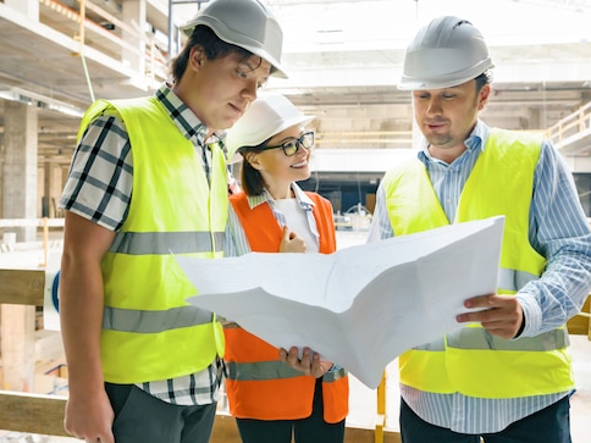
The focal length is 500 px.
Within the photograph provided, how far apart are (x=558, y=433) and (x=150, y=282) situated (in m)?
0.92

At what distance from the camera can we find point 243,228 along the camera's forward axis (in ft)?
4.78

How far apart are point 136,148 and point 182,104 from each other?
0.20 meters

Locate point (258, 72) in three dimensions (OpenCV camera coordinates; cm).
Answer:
(-8, -34, 114)

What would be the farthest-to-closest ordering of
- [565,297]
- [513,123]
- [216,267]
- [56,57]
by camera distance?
[513,123] → [56,57] → [565,297] → [216,267]

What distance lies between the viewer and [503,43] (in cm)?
928

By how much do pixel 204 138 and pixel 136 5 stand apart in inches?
393

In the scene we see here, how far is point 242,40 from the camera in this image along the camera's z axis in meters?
1.09

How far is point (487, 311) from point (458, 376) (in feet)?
0.97

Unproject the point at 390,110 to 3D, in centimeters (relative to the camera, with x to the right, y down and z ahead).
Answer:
(203, -238, 1069)

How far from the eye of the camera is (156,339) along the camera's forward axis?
103 cm

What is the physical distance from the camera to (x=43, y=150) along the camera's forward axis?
57.1 feet

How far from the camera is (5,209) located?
31.0 feet

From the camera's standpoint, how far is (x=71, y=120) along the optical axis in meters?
12.1

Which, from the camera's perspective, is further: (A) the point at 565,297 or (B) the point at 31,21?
(B) the point at 31,21

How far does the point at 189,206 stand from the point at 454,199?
62 cm

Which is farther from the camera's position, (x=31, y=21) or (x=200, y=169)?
(x=31, y=21)

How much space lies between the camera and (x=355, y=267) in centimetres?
77

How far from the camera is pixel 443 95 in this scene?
3.83ft

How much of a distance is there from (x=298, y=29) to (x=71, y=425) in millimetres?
9193

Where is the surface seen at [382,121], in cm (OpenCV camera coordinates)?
(188, -215, 1073)

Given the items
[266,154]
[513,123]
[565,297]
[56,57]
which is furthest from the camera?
[513,123]

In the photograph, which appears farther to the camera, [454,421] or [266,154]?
[266,154]
